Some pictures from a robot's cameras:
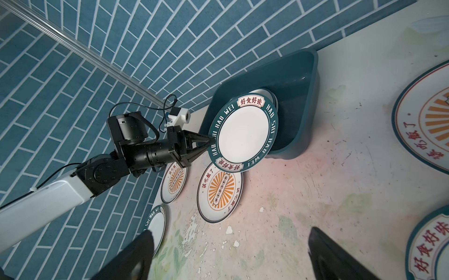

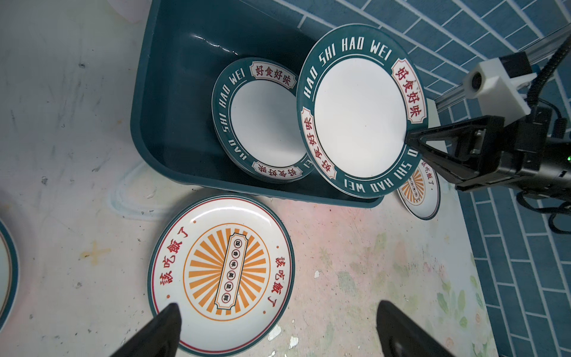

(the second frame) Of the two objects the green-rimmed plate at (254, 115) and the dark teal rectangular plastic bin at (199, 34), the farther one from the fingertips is the dark teal rectangular plastic bin.
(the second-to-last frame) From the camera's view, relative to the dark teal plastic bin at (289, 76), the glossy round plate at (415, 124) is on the right.
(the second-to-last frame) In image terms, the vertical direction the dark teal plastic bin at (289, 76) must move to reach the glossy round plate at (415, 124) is down.
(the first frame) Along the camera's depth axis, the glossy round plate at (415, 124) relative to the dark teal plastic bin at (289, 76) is closer.
